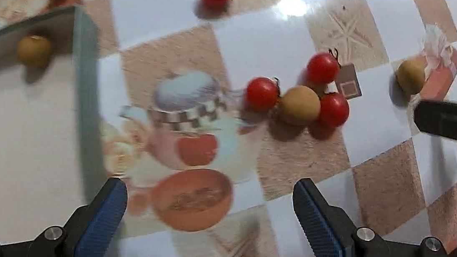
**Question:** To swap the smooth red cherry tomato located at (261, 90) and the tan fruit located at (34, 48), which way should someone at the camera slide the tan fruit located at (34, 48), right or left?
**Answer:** Right.

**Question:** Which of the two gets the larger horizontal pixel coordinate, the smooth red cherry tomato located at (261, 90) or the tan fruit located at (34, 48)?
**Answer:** The smooth red cherry tomato.

